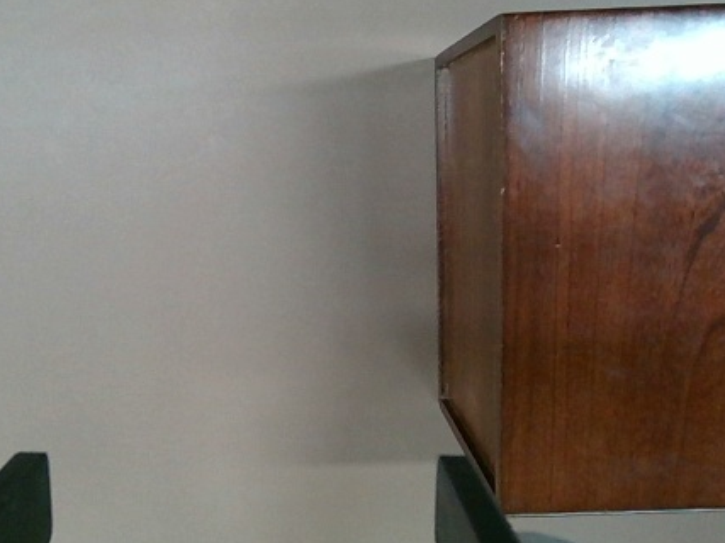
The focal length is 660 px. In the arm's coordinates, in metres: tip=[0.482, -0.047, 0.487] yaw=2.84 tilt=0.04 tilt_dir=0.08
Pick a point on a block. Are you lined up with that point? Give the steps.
Block: pixel (630, 153)
Spot straight below the gripper: (290, 254)
Offset right in the picture ≈ 0.227 m
Offset up in the picture ≈ 0.088 m
Picture right, in the arm's axes = (cos(yaw), sin(yaw)) = (cos(2.84), sin(2.84)) = (-0.955, 0.297)
Picture up, in the arm's axes = (-sin(yaw), cos(yaw)) = (-0.297, -0.955)
Move = offset right * picture right + offset up * picture up = 0.227 * (-0.955, 0.297) + 0.088 * (-0.297, -0.955) = (-0.243, -0.017) m
Target = tip + move = (0.482, -0.047) + (-0.243, -0.017) = (0.239, -0.064) m
Distance to move = sqrt((-0.243)^2 + (-0.017)^2) = 0.244 m
Lined up (within 0.02 m)? 0.244 >= 0.02, so no
